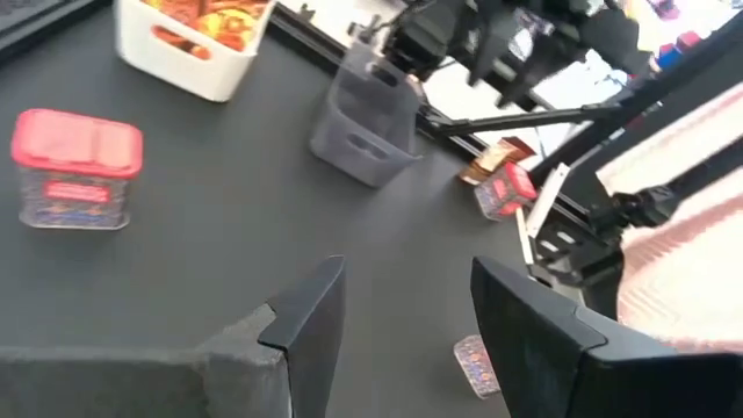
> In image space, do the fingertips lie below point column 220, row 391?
no
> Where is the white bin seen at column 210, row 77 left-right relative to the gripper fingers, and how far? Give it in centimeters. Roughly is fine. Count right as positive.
-19
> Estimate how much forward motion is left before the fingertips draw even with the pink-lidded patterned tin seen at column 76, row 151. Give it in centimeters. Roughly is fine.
15
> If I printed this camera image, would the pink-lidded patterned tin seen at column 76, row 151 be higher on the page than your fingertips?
yes
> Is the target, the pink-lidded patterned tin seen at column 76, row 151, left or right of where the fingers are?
left
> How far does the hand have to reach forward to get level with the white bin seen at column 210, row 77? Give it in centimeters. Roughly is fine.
35
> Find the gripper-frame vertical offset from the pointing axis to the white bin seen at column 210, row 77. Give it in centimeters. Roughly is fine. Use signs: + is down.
-6
